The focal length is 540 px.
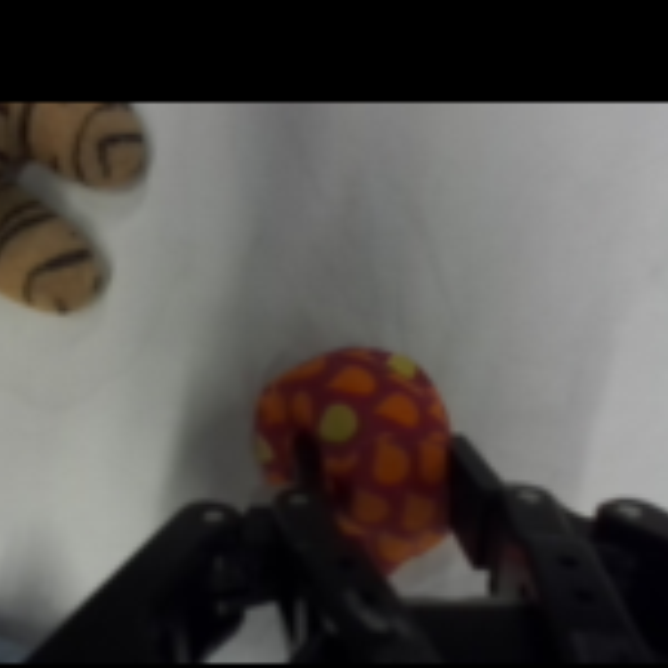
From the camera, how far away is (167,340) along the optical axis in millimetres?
173

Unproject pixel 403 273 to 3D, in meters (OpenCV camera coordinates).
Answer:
(0.023, -0.020, 0.190)

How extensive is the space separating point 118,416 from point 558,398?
0.505 ft

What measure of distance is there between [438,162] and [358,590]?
15.4 cm

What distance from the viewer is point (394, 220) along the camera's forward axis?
0.19m

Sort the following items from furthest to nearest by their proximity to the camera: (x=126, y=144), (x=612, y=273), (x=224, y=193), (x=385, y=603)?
1. (x=612, y=273)
2. (x=224, y=193)
3. (x=126, y=144)
4. (x=385, y=603)

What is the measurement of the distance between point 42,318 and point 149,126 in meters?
0.07

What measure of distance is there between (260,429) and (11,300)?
9.0 centimetres

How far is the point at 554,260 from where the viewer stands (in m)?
0.20

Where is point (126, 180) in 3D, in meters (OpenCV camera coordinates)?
(-0.063, -0.046, 0.164)

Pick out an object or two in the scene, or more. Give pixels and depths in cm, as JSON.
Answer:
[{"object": "red ball", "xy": [358, 443], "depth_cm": 14.0}]

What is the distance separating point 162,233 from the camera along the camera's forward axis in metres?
0.17

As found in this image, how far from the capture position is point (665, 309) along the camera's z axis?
8.26 inches

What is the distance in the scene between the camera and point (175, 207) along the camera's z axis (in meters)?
0.18

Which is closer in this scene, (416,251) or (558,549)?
(558,549)

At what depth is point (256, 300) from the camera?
0.18 m

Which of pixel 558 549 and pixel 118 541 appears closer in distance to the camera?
pixel 558 549

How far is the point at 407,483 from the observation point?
140 millimetres
